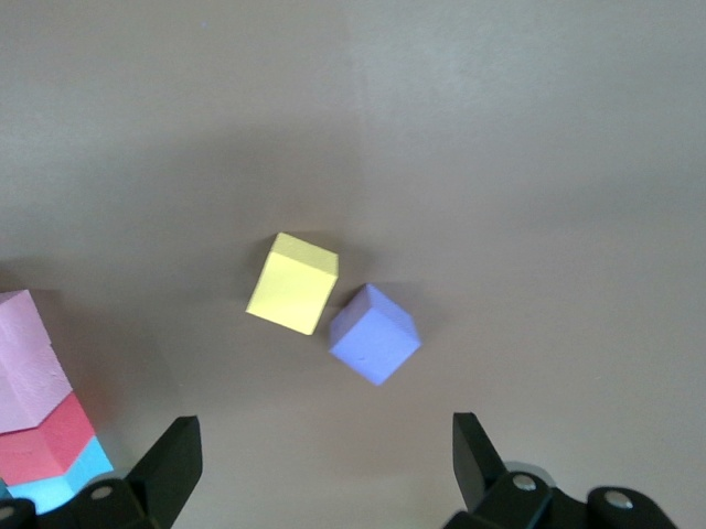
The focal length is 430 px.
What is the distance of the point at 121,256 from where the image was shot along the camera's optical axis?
0.413m

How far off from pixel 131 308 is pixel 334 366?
0.716 feet

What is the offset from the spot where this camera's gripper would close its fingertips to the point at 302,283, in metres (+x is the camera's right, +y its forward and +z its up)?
(-0.034, 0.201, 0.045)

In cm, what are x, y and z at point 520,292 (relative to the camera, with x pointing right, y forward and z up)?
(17.1, 44.4, -2.8)

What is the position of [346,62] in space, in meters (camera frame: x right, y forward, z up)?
(-0.007, 0.362, 0.174)

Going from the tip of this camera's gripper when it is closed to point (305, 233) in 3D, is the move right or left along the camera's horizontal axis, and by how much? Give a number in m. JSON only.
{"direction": "left", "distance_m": 0.038}

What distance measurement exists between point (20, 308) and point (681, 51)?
648 millimetres

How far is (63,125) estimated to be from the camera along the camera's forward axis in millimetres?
370

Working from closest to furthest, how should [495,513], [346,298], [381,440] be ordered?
[495,513] → [346,298] → [381,440]

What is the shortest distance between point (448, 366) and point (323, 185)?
0.787 feet

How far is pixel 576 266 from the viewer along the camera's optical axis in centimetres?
43.5

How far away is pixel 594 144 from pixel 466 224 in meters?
0.137

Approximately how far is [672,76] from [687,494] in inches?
20.57

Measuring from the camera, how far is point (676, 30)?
14.30 inches

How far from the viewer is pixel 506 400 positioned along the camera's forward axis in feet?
1.611

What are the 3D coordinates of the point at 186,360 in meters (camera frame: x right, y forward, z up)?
(-0.181, 0.456, -0.102)

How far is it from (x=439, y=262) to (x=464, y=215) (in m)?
0.053

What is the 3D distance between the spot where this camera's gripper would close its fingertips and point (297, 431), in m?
0.361

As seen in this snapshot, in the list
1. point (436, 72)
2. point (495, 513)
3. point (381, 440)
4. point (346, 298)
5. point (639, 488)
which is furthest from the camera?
point (639, 488)

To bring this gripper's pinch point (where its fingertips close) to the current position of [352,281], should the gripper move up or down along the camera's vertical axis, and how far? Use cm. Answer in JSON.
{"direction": "up", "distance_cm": 4.4}

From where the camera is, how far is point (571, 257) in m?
0.432

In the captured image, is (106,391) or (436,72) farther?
(106,391)

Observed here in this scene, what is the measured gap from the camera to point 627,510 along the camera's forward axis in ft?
0.299

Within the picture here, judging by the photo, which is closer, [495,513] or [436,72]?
[495,513]

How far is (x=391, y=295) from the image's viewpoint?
43.9 cm

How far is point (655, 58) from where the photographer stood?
0.370 metres

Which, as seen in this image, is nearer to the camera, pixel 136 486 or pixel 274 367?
pixel 136 486
